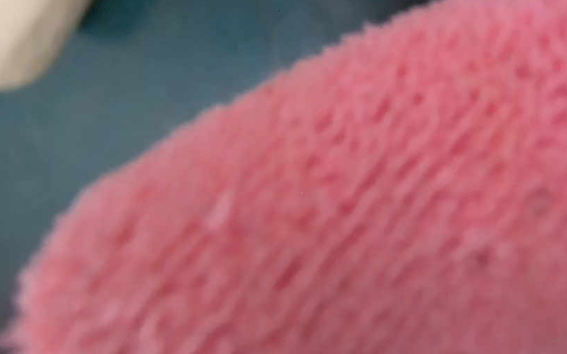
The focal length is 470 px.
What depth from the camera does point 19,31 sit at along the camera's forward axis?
3.56 inches

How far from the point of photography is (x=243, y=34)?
96 mm

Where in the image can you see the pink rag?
(444, 207)

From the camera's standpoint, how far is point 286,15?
90 millimetres

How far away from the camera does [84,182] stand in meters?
0.139

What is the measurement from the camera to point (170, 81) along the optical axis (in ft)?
0.360

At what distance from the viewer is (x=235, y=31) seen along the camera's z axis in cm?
9.6

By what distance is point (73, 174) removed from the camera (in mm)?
139

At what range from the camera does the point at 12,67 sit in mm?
96
